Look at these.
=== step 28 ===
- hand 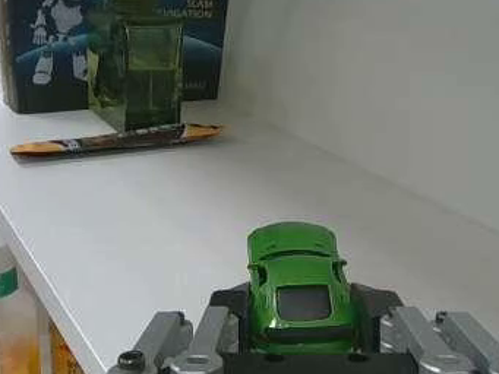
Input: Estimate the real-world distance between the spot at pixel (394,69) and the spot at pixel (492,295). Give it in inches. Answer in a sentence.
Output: It comes to 6.6 inches.
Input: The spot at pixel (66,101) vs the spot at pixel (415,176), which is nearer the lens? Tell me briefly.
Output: Looks like the spot at pixel (415,176).
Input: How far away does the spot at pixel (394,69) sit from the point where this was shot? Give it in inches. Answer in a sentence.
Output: It's 14.8 inches away.
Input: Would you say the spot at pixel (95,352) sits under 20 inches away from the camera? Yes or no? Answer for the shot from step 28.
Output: Yes
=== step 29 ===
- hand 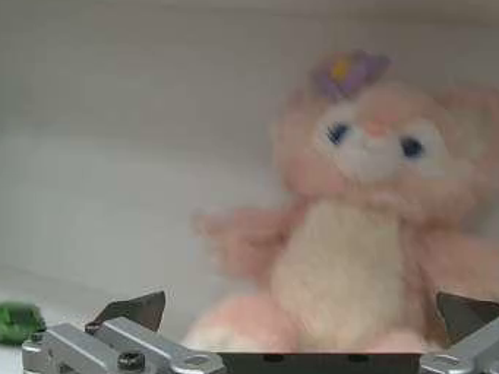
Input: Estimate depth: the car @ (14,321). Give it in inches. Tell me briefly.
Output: Around 17.3 inches.
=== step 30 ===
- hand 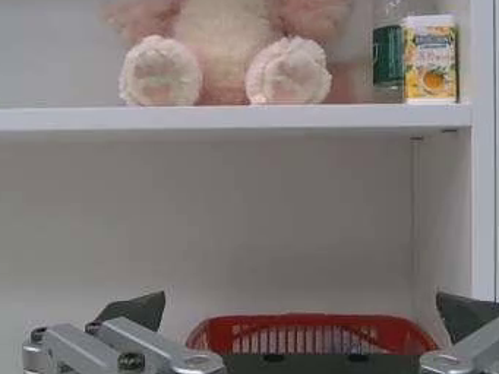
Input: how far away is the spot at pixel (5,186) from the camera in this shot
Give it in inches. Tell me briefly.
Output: About 28.6 inches from the camera.
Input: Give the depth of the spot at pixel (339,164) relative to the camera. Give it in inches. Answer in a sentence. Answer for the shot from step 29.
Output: The camera is 16.7 inches from the spot at pixel (339,164).
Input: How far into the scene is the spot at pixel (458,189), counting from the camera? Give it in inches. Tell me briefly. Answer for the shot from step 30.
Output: Roughly 19.2 inches.
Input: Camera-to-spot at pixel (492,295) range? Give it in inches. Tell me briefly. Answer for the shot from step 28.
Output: Around 10.7 inches.
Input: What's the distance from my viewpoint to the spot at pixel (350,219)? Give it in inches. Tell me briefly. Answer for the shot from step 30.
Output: Looks like 27.4 inches.
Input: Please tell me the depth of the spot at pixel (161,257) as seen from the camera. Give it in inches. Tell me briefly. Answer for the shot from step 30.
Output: Depth: 28.1 inches.
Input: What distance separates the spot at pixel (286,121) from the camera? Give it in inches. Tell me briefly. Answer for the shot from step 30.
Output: Around 18.1 inches.
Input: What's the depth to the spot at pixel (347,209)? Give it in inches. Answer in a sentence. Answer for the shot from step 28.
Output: Its depth is about 13.8 inches.
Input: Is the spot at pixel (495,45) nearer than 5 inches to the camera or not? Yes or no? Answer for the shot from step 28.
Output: No
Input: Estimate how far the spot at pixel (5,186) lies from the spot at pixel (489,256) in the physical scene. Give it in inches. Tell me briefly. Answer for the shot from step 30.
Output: Straight line: 22.4 inches.
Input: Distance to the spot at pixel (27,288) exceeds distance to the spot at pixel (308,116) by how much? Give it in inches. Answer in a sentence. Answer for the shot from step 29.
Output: Depth difference is 5.5 inches.
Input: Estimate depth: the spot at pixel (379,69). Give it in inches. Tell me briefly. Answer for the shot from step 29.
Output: Looks like 17.8 inches.
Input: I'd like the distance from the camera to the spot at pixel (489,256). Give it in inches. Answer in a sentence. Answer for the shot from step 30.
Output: Its depth is about 17.8 inches.
